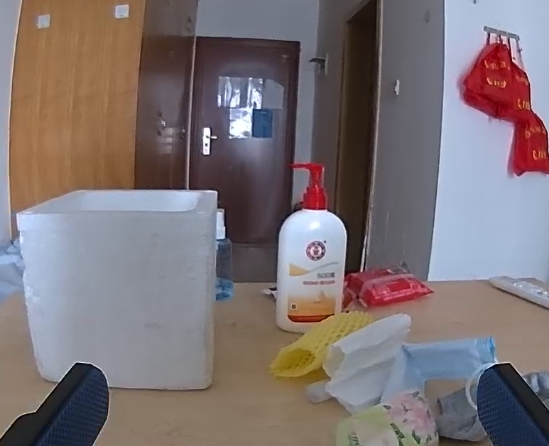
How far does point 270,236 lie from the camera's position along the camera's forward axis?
4.382m

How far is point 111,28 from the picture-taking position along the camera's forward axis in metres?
1.590

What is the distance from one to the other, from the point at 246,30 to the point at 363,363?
4.181 m

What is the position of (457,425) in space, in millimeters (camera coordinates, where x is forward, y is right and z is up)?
(286, 139, -154)

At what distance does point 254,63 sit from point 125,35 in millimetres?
2631

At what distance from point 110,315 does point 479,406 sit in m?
0.313

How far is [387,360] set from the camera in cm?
37.9

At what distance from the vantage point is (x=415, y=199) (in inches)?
77.87

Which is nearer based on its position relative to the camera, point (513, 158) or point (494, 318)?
point (494, 318)

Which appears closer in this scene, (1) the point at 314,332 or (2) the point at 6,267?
(1) the point at 314,332

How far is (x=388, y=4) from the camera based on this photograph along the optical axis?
2250 millimetres

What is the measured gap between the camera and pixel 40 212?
1.087 feet

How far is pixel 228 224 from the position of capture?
169.62 inches

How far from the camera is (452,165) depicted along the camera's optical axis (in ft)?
5.725

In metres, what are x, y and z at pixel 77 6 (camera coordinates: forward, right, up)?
(1.548, -0.836, 0.914)

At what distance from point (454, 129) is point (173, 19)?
174.9cm

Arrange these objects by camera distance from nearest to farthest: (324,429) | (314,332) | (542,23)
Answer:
1. (324,429)
2. (314,332)
3. (542,23)
